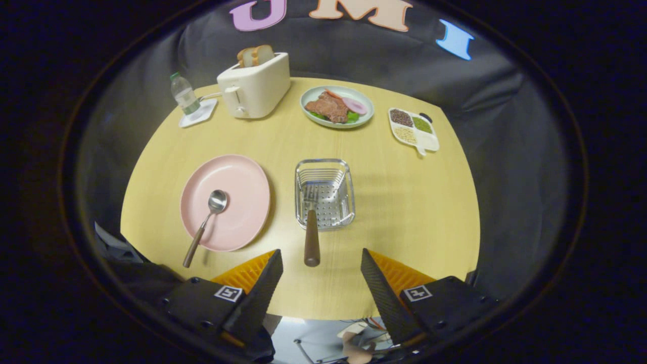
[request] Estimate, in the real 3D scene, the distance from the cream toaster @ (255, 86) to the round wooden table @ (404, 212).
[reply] 44.1 centimetres
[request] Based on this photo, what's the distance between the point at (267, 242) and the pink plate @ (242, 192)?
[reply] 12.1 centimetres
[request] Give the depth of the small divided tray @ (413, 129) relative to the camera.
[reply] 38.7 centimetres
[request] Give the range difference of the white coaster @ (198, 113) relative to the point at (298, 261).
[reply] 9.8 centimetres
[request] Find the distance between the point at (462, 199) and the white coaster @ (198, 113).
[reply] 86.2 centimetres
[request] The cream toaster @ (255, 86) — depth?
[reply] 26.3 centimetres
